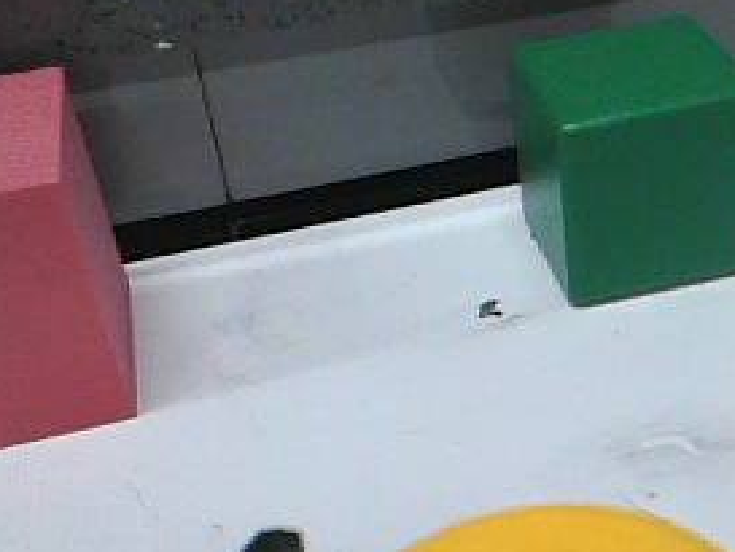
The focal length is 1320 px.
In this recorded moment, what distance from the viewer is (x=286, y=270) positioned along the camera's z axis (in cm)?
34.7

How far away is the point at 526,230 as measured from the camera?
0.347 meters

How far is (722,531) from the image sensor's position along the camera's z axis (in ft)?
0.792

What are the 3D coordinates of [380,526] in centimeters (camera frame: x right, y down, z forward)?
(0.3, 4.9, 25.8)

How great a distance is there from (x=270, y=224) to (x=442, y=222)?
1.96 inches

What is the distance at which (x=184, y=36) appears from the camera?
334mm

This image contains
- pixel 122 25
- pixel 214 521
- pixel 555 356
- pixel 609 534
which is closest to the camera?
pixel 609 534

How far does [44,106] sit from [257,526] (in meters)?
0.105

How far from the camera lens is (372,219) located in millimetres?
362

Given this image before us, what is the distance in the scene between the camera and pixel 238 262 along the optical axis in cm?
35.3

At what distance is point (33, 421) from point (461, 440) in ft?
0.306

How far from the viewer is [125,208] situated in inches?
14.40

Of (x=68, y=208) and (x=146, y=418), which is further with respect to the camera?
(x=146, y=418)

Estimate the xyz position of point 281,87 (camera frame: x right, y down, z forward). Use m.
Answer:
(-0.022, -0.048, 0.349)

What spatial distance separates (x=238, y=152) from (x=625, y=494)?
154 mm

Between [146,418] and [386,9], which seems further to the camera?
[386,9]

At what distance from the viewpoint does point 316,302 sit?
0.332 meters

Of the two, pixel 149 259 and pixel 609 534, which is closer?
pixel 609 534

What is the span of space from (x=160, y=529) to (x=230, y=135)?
123 millimetres

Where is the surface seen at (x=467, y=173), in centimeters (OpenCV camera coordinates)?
(2.8, -2.9, 37.4)

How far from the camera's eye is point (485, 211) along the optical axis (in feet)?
1.172

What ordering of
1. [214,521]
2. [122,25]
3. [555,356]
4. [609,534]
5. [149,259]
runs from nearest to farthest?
[609,534] → [214,521] → [555,356] → [122,25] → [149,259]

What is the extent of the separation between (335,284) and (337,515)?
0.288 ft
